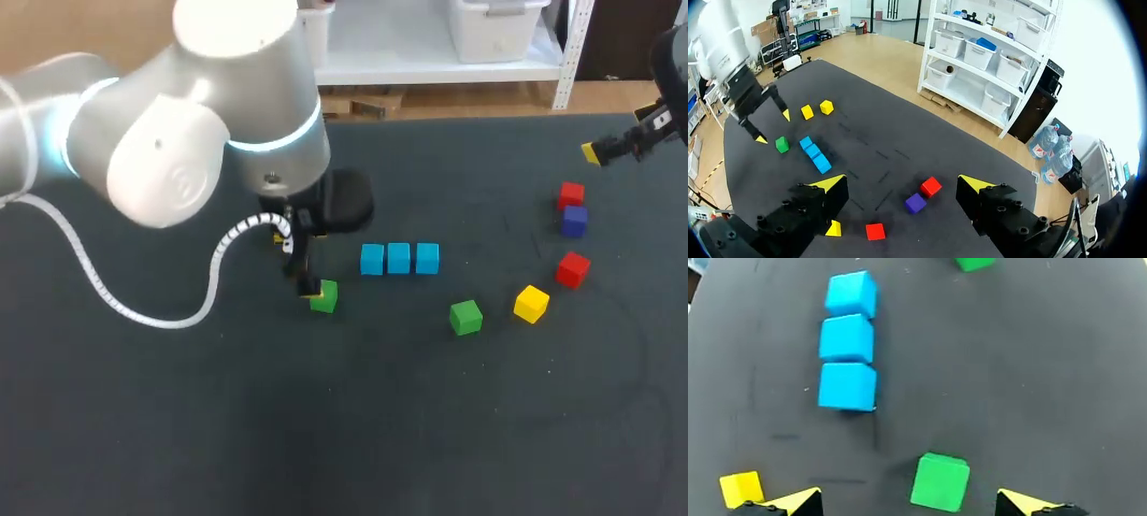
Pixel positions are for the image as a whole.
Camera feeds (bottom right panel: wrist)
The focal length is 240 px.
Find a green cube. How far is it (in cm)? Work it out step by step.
Pixel: (940, 482)
Endpoints: (914, 476), (966, 488)
Size in the image = √((966 − 914)² + (488 − 476)²) = 53 px
Actual size ≈ 3.2 cm
Depth = focal length × actual size / size in the image = 240 × 3.2 / 53 = 14.5 cm
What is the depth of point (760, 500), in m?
0.183
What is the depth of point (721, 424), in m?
0.209
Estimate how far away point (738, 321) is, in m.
0.220
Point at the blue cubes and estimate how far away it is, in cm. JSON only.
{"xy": [846, 338], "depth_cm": 15.6}
